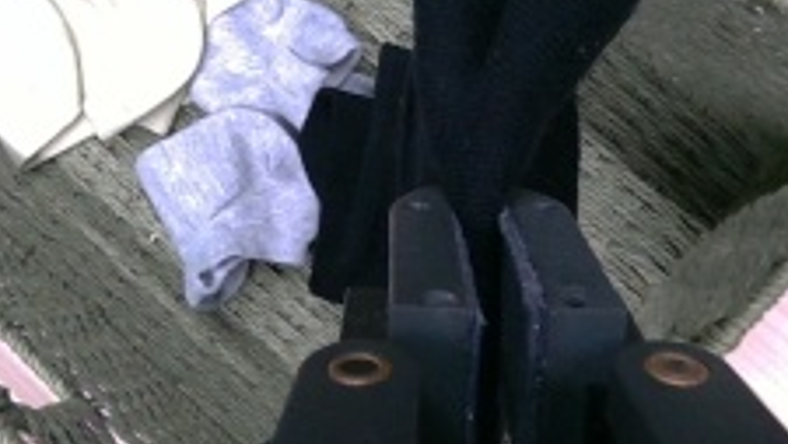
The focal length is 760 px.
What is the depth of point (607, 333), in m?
0.078
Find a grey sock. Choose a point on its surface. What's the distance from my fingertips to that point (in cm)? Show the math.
Where the fingertips would meet: pixel (465, 246), depth ≈ 11.2 cm
Grey sock: pixel (222, 176), depth ≈ 32.4 cm
Ahead = object depth - fingertip depth = 32.4 - 11.2 = 21.2 cm
Right of the fingertips ≈ -8.6 cm
Down from the fingertips ≈ -1.7 cm
Straight-line distance = sqrt(ahead^2 + right^2 + down^2) = sqrt(21.2^2 + (-8.6)^2 + (-1.7)^2) = 22.9 cm
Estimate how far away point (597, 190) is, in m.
0.329
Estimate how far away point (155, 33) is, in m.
0.342
